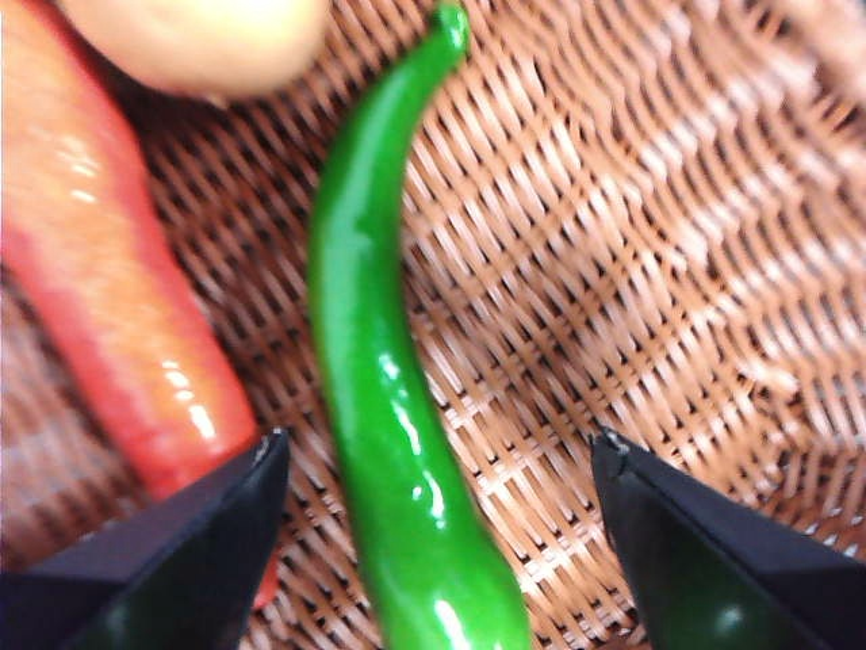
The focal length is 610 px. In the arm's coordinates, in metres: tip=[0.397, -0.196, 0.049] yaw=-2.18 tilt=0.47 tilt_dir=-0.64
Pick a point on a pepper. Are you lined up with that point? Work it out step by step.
Pepper: at (372, 367)
Where the gripper would land: (442, 447)
Error right in the image ~ -0.015 m
Error up in the image ~ 0.018 m
Image right, in the arm's axes = (cos(yaw), sin(yaw)) = (cos(-2.18), sin(-2.18)) = (-0.572, -0.820)
Image up, in the arm's axes = (-sin(yaw), cos(yaw)) = (0.820, -0.572)
Move = error right * image right + error up * image up = -0.015 * (-0.572, -0.820) + 0.018 * (0.820, -0.572) = (0.023, 0.002) m
Goal = tip + move = (0.397, -0.196) + (0.023, 0.002) = (0.420, -0.194) m
Distance to move = sqrt(0.023**2 + 0.002**2) = 0.023 m
Lined up (within 0.02 m)? 0.023 >= 0.02, so no
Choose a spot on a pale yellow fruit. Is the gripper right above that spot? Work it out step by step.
Pale yellow fruit: at (204, 33)
Where the gripper would land: (442, 447)
Error right in the image ~ -0.047 m
Error up in the image ~ 0.085 m
Image right, in the arm's axes = (cos(yaw), sin(yaw)) = (cos(-2.18), sin(-2.18)) = (-0.572, -0.820)
Image up, in the arm's axes = (-sin(yaw), cos(yaw)) = (0.820, -0.572)
Move = error right * image right + error up * image up = -0.047 * (-0.572, -0.820) + 0.085 * (0.820, -0.572) = (0.097, -0.010) m
Goal = tip + move = (0.397, -0.196) + (0.097, -0.010) = (0.494, -0.206) m
Distance to move = sqrt(0.097**2 + (-0.010)**2) = 0.098 m
Lined up (within 0.02 m)? 0.098 >= 0.02, so no
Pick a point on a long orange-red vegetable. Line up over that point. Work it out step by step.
Long orange-red vegetable: at (110, 271)
Where the gripper would land: (442, 447)
Error right in the image ~ -0.071 m
Error up in the image ~ 0.038 m
Image right, in the arm's axes = (cos(yaw), sin(yaw)) = (cos(-2.18), sin(-2.18)) = (-0.572, -0.820)
Image up, in the arm's axes = (-sin(yaw), cos(yaw)) = (0.820, -0.572)
Move = error right * image right + error up * image up = -0.071 * (-0.572, -0.820) + 0.038 * (0.820, -0.572) = (0.072, 0.036) m
Goal = tip + move = (0.397, -0.196) + (0.072, 0.036) = (0.469, -0.160) m
Distance to move = sqrt(0.072**2 + 0.036**2) = 0.080 m
Already lined up (within 0.02 m)? 0.080 >= 0.02, so no
